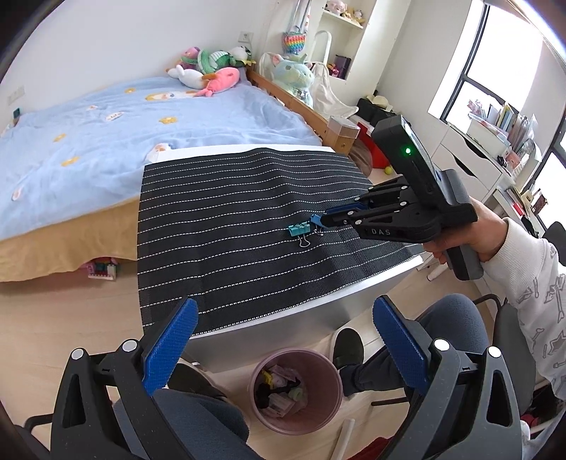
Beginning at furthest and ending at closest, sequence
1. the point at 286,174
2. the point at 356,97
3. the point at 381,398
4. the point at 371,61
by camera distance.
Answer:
the point at 356,97
the point at 371,61
the point at 381,398
the point at 286,174

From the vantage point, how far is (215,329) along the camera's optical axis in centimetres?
18.5

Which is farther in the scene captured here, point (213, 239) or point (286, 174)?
point (286, 174)

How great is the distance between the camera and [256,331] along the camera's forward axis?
0.735 ft

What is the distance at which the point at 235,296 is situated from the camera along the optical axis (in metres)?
0.210

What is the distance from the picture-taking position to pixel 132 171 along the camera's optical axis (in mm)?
388

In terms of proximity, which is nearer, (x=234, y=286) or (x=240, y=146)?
(x=234, y=286)

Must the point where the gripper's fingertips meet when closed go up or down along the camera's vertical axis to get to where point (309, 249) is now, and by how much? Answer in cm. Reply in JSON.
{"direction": "up", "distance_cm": 2.3}

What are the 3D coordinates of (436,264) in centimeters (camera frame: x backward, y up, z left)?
(-102.5, -13.7, -86.1)

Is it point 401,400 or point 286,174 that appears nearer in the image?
point 286,174

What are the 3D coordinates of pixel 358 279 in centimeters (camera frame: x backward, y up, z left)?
(-25.8, -4.9, -9.0)

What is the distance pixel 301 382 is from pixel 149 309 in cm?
53.2

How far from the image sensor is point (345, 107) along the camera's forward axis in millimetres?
1139

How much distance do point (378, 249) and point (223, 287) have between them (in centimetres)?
22.3

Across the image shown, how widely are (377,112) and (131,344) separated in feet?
5.821

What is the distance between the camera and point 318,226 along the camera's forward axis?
11.67 inches

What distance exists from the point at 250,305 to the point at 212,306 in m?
0.038

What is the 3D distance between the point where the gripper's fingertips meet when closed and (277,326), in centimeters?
12.5

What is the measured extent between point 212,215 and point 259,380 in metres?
0.482

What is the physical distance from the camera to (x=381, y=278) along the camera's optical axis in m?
0.271

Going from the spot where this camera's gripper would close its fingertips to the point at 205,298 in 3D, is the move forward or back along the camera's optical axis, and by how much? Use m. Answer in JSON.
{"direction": "forward", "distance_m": 0.071}

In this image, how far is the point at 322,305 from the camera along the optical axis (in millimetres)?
231

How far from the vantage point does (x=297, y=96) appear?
100.9cm

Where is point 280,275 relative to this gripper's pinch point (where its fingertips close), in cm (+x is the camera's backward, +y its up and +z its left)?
(-10.8, -0.4, 0.5)

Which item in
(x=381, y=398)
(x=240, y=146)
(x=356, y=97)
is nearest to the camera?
(x=240, y=146)

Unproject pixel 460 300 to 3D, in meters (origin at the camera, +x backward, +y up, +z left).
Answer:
(-0.268, -0.102, -0.292)

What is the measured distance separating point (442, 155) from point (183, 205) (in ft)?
3.402
